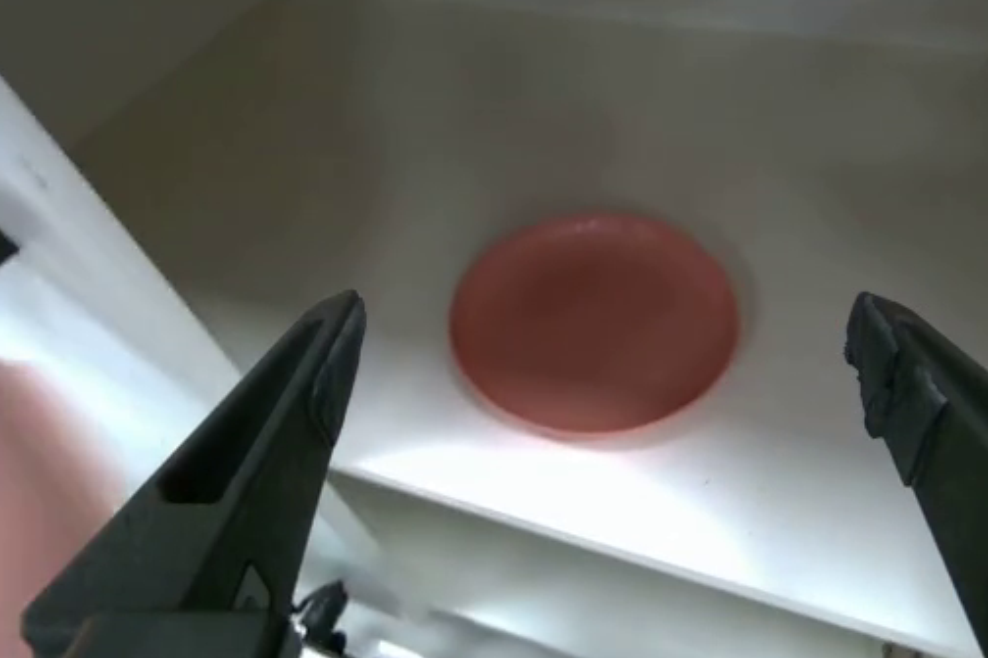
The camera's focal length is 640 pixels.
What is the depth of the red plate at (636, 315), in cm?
35.7
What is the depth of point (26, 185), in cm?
19.5
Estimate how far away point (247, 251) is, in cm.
44.0
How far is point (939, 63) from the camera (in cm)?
46.9
